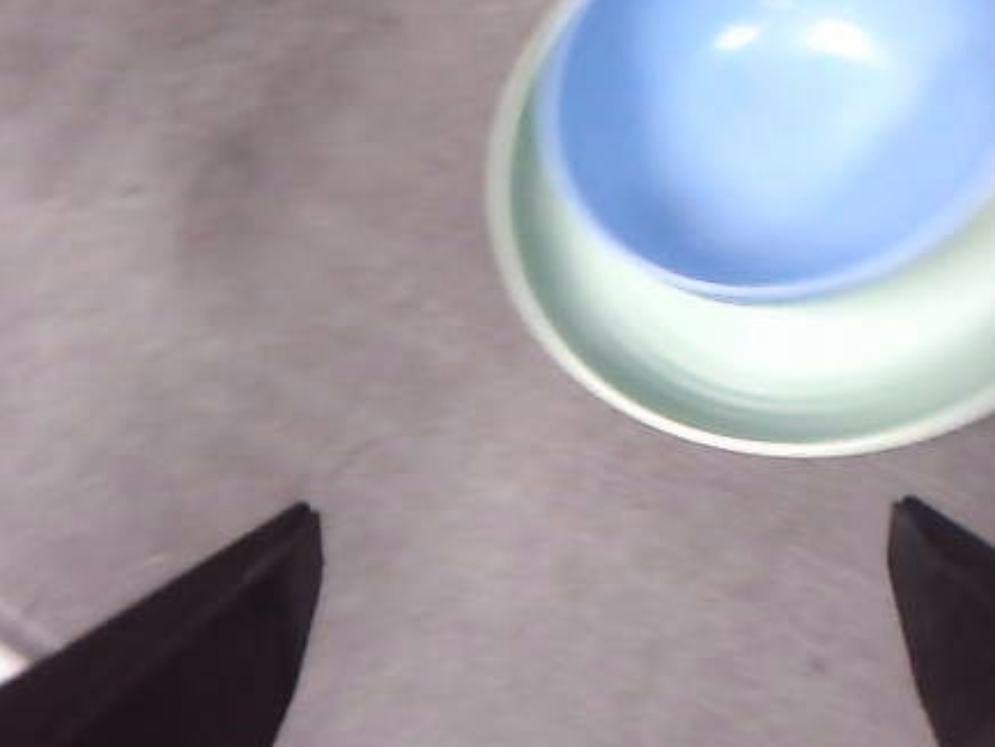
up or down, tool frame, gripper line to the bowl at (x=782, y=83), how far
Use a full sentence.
In the gripper frame, the vertical correction needed to align with the bowl at (x=782, y=83) is 0.3 inches up.
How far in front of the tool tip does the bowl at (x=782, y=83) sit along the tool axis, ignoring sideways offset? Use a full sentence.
The forward offset of the bowl at (x=782, y=83) from the gripper's fingertips along the approach axis is 10.1 inches.
